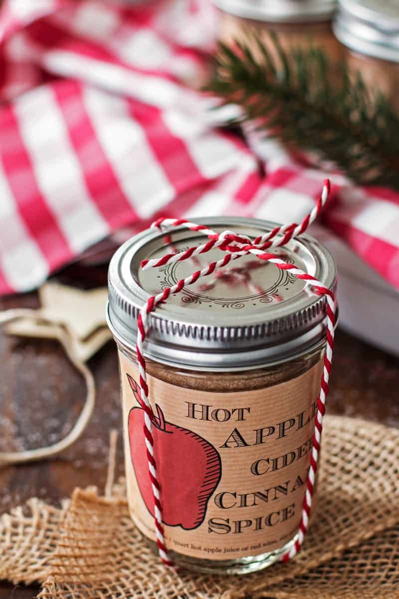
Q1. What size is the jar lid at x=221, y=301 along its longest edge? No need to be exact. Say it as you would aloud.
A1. seventy millimetres

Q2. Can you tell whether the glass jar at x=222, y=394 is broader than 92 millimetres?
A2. no

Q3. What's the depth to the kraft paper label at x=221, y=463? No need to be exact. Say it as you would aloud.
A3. three hundred ninety-three millimetres

